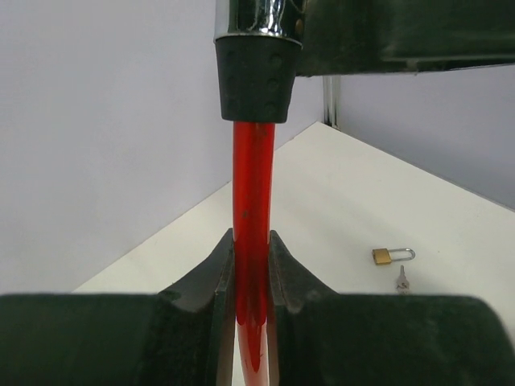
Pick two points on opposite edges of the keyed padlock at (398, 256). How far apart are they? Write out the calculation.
Physical size ~ 7.5 cm
Edges: (373, 256), (414, 256)
Size in pixels = 414 - 373 = 41 px
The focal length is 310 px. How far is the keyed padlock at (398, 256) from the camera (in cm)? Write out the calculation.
Depth = focal length * physical size / size in pixels = 310 * 7.5 / 41 = 56.7 cm
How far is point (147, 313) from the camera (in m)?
0.035
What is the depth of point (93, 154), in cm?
54.2
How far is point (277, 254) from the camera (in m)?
0.111
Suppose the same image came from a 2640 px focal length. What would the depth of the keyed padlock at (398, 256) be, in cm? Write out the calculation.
Depth = focal length * physical size / size in pixels = 2640 * 7.5 / 41 = 482.9 cm
